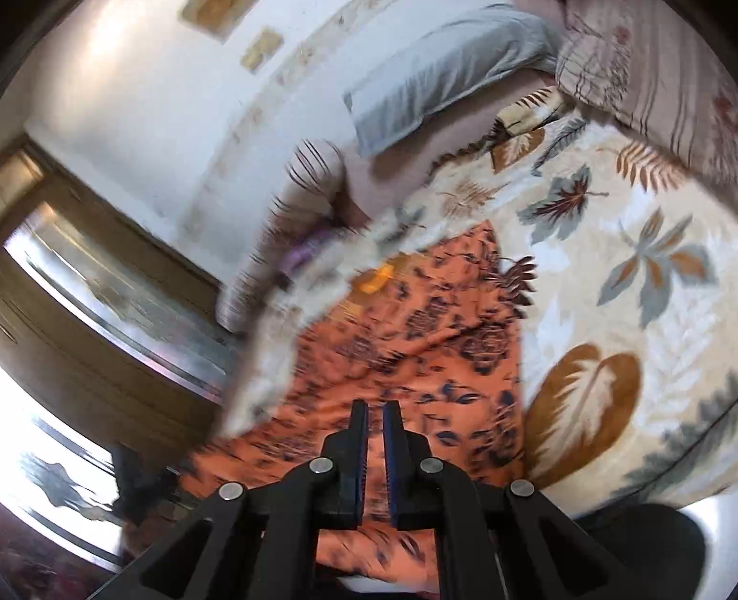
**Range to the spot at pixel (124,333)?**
950 mm.

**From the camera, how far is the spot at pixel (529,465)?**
203 mm.

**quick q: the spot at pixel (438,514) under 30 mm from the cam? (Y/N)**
N.

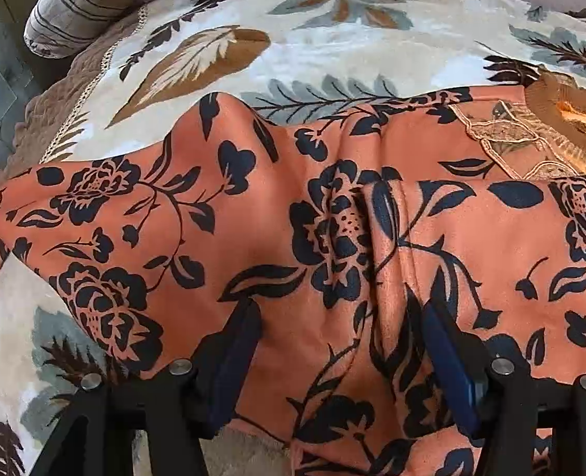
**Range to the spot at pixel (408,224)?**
132 mm.

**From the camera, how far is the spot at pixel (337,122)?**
190 mm.

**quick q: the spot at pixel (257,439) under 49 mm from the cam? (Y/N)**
N.

